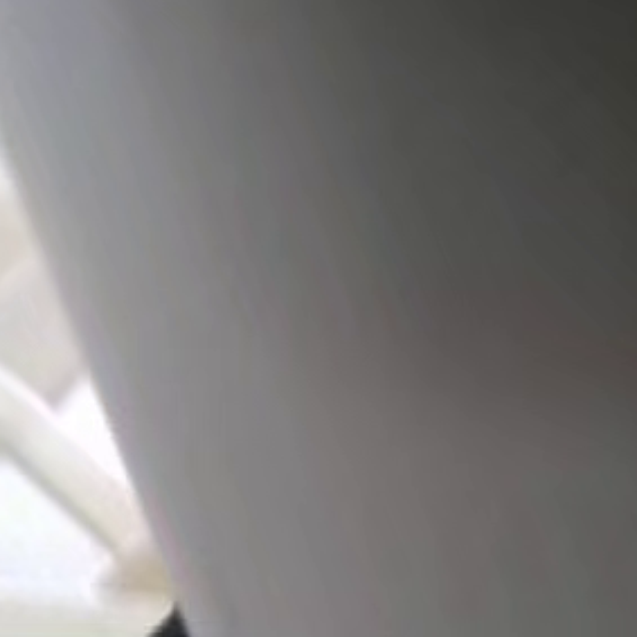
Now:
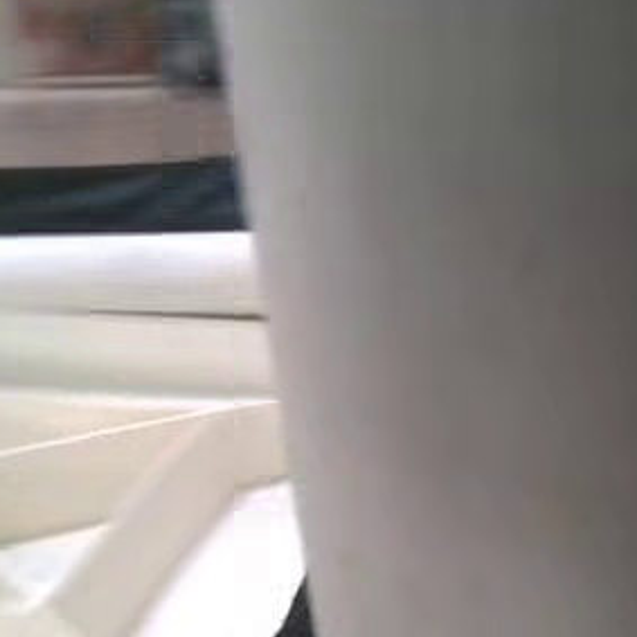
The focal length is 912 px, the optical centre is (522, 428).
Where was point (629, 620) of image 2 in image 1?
out of view
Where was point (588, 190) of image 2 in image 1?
out of view
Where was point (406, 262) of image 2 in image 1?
out of view
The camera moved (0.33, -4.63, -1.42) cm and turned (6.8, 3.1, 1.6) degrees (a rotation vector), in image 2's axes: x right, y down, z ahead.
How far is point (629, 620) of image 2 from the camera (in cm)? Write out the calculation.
In image 1: out of view, so can't triangulate
Depth by eye ~ 5.6 cm
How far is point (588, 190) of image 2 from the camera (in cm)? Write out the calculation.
In image 1: out of view, so can't triangulate
Depth by eye ~ 4.7 cm
